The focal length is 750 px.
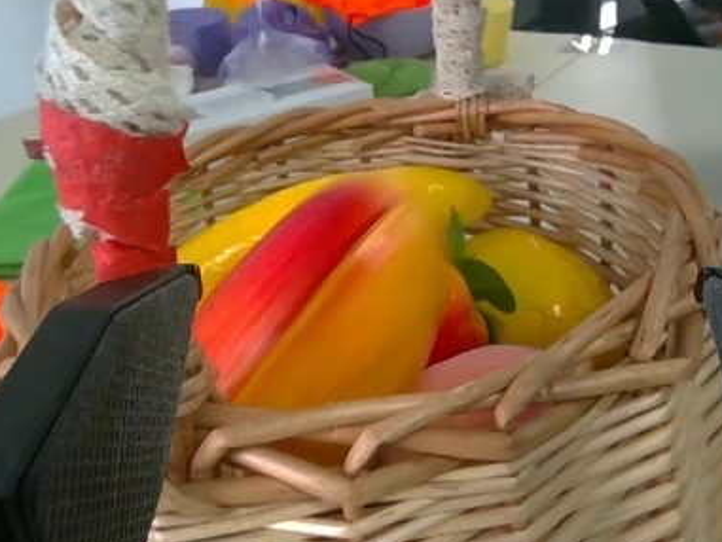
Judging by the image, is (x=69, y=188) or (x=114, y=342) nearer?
(x=114, y=342)

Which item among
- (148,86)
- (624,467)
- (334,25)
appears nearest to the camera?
(148,86)

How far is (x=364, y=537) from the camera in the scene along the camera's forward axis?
14.0cm

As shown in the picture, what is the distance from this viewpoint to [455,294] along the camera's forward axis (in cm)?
21.9

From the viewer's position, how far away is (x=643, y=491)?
0.529ft

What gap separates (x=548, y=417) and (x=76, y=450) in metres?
0.096

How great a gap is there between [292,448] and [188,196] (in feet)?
0.517

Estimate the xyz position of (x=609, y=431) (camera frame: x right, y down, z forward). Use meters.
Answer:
(0.049, 0.032, 0.149)

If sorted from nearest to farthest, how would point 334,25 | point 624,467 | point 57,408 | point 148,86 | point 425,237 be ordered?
point 57,408 → point 148,86 → point 624,467 → point 425,237 → point 334,25

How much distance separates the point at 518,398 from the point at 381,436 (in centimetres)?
2.6

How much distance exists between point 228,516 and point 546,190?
181 millimetres

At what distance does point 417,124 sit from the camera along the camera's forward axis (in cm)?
29.1

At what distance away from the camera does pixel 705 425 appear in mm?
175

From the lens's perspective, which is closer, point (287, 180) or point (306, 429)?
point (306, 429)

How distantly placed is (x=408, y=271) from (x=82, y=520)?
14.0cm

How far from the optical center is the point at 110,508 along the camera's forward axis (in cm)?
7.4

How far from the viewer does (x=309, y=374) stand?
0.179m

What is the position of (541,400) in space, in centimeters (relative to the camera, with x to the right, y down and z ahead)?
(3.4, 2.4, 14.2)

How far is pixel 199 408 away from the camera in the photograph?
13.8cm

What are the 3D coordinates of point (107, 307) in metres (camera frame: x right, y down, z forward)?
(-0.026, 0.004, 0.078)

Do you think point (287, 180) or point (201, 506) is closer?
point (201, 506)

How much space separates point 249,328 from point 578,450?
82 millimetres

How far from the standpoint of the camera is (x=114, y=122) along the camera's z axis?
11.4cm
